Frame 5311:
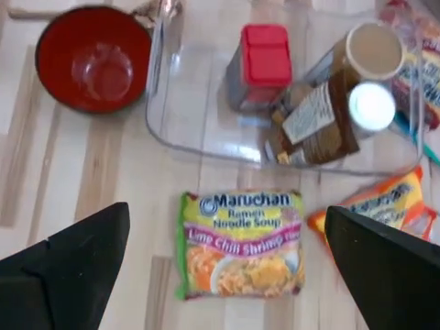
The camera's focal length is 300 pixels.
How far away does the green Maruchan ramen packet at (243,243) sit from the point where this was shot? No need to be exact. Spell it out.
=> Thirty-one centimetres
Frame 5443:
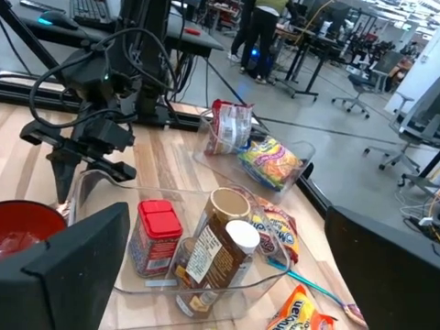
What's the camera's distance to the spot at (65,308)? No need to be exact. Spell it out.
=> Six centimetres
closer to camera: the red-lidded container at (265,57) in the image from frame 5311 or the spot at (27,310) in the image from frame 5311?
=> The spot at (27,310) in the image from frame 5311
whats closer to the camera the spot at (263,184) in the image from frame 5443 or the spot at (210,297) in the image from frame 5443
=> The spot at (210,297) in the image from frame 5443
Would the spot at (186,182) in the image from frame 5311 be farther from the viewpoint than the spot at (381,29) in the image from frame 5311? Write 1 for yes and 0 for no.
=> 1
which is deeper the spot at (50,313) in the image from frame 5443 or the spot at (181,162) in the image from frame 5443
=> The spot at (181,162) in the image from frame 5443
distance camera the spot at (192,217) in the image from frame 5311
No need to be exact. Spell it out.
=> Thirty-one centimetres
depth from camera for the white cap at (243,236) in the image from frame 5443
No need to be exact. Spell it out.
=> Thirty-seven centimetres
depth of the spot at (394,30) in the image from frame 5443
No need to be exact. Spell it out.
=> Four hundred eighty-five centimetres
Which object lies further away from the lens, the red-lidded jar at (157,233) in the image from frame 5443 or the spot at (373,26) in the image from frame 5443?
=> The spot at (373,26) in the image from frame 5443
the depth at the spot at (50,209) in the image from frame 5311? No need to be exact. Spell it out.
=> Thirty-one centimetres
